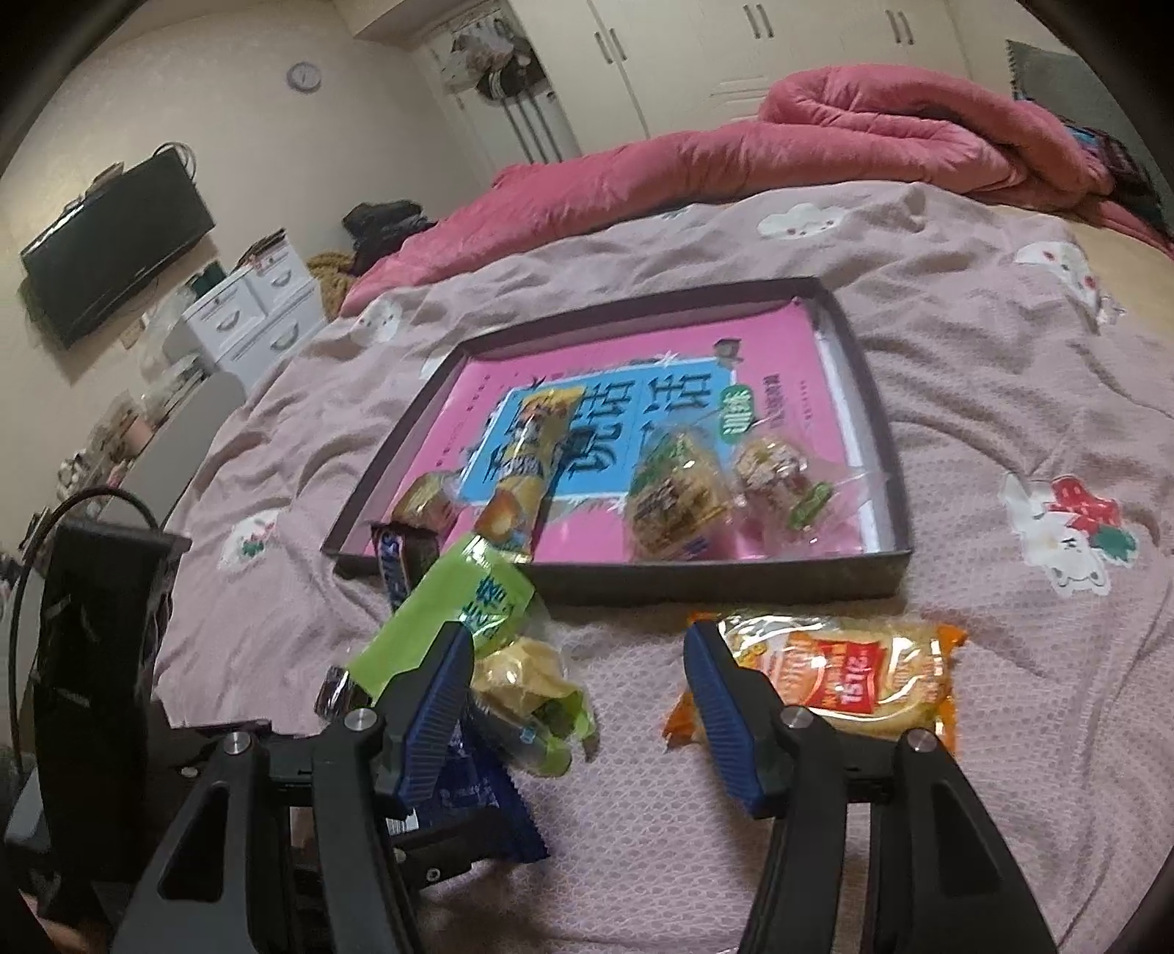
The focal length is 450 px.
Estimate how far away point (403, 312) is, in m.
0.552
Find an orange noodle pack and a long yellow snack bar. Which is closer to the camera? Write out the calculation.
Orange noodle pack: at (874, 677), depth ≈ 10.9 cm
Long yellow snack bar: at (532, 455), depth ≈ 23.0 cm
Comparison: 10.9 < 23.0
Closer to the camera: orange noodle pack
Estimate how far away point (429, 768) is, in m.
0.075
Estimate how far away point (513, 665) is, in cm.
14.9
